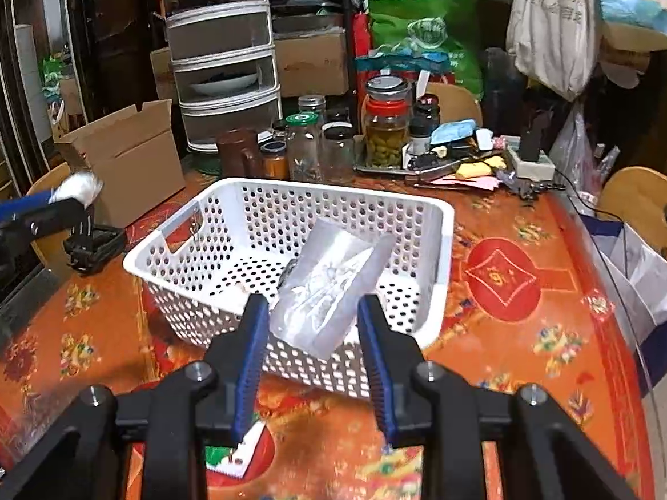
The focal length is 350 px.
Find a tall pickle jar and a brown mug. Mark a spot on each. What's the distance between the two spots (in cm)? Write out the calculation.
Tall pickle jar: at (387, 115), depth ≈ 66.6 cm
Brown mug: at (237, 146), depth ≈ 65.4 cm
Gap in the image plane ≈ 29.9 cm
Depth gap = 66.6 - 65.4 = 1.2 cm
Straight-line distance = sqrt(gap in the image plane^2 + depth gap^2) = sqrt(29.9^2 + 1.2^2) = 29.9 cm
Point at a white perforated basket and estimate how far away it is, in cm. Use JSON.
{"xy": [250, 225], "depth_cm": 49.6}
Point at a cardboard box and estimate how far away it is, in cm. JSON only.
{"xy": [130, 148], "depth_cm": 59.7}
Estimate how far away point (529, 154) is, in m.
0.65
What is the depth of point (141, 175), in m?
0.63
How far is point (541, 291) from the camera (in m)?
0.39
